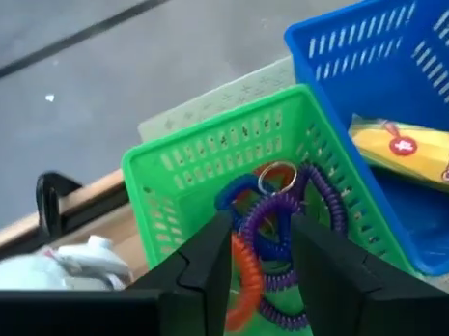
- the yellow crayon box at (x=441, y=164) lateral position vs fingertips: right by 111 mm
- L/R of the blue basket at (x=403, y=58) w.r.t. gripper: right
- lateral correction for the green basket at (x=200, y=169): left by 30 mm
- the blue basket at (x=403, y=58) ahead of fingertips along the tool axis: 148 mm
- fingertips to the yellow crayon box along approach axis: 74 mm
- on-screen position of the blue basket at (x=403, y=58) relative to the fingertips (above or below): above
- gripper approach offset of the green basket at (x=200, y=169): 92 mm
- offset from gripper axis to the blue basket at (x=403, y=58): right by 116 mm, then up by 59 mm
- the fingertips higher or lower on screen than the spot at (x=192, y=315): higher
